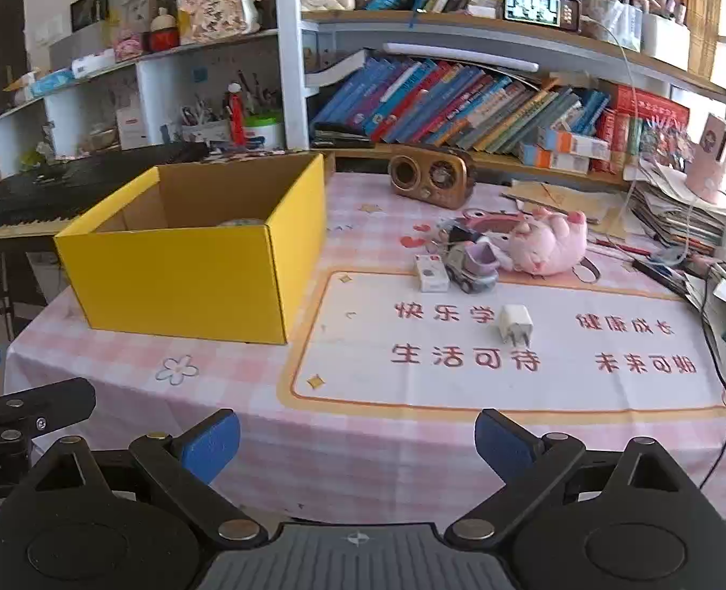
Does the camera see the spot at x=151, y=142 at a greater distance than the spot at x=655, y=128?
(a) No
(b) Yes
b
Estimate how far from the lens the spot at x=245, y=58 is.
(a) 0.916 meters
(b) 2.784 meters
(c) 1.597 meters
a
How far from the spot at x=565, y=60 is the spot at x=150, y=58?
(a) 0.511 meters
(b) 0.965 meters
b
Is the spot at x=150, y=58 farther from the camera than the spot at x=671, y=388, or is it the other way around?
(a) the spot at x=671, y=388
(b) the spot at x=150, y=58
b
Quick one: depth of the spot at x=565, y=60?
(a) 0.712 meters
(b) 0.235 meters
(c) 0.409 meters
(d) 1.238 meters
a
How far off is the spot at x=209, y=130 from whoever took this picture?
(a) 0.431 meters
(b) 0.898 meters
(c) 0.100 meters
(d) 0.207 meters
b
